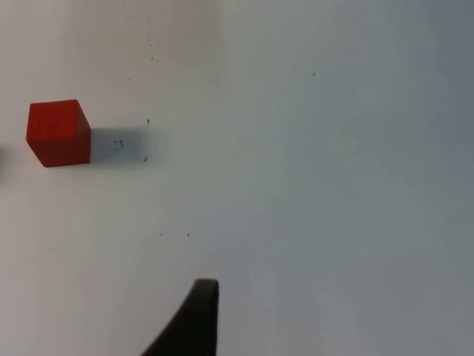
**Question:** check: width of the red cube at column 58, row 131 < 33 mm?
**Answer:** no

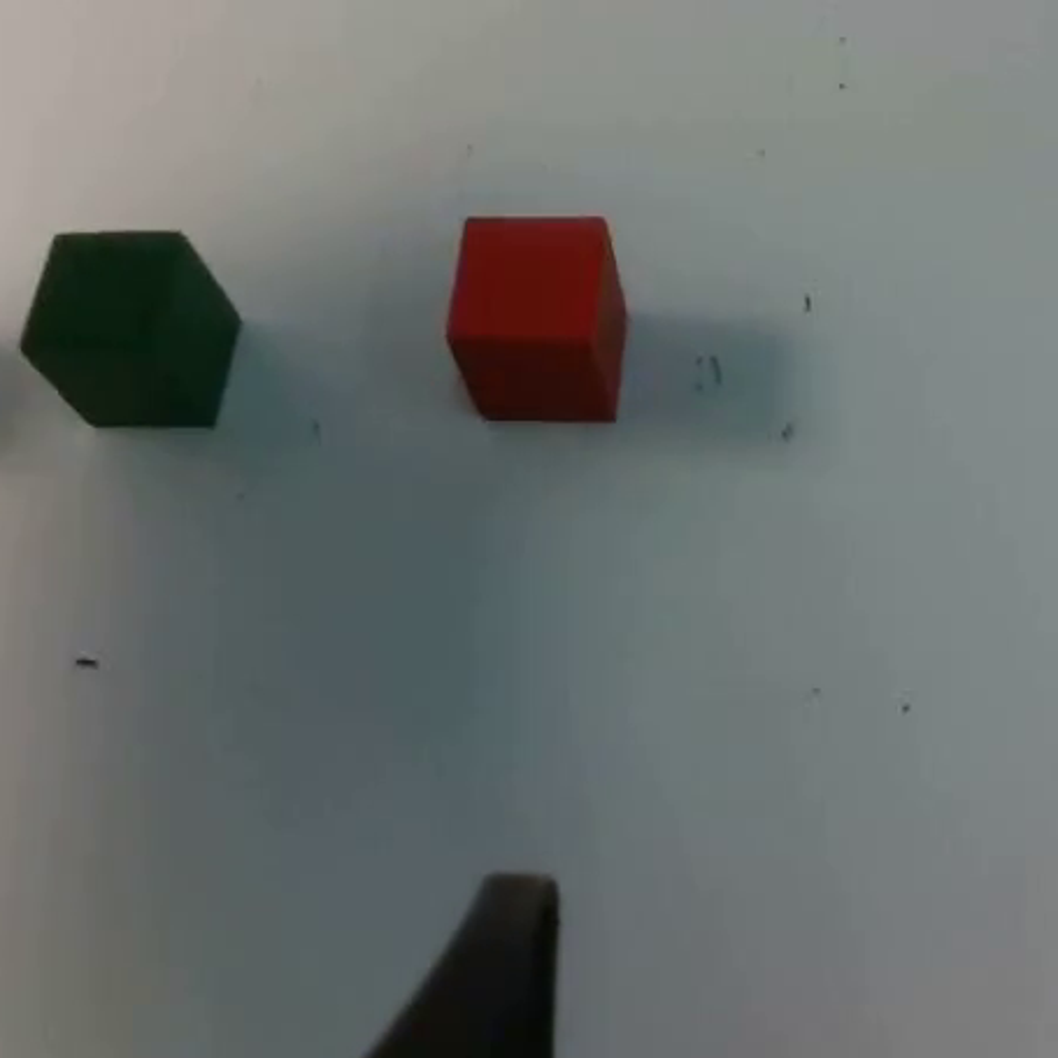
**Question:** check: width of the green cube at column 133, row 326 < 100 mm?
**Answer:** yes

